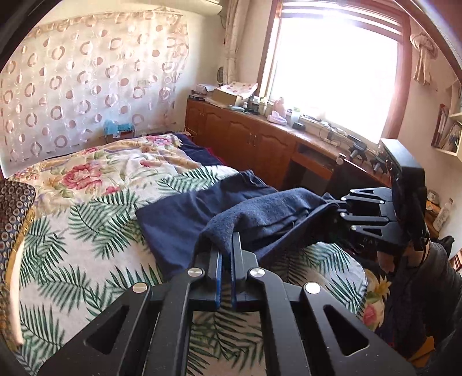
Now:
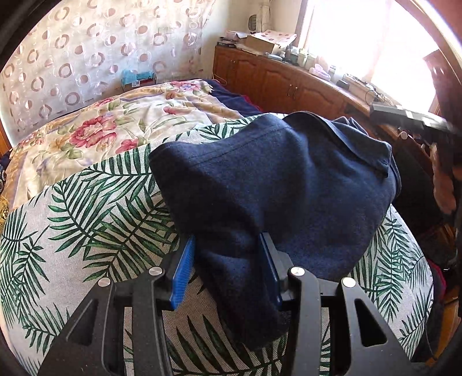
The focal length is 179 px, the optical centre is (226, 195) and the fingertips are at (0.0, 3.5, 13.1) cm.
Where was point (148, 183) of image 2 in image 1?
[128, 209]
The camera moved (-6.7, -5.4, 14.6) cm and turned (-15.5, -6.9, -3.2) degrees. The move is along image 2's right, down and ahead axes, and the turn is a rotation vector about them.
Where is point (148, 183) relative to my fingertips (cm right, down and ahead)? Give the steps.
Match in image 1: (128, 209)
Lens distortion: too large to triangulate
Depth by eye: about 16.0 cm
Right of the camera: about -7.4 cm
Down from the camera: about -1.2 cm
From the fingertips = (right, down, depth) - fingertips = (-7.4, -1.2, 16.0) - (0.0, 3.5, 13.1) = (-7.4, -4.7, 2.9) cm
Between the fingers? no
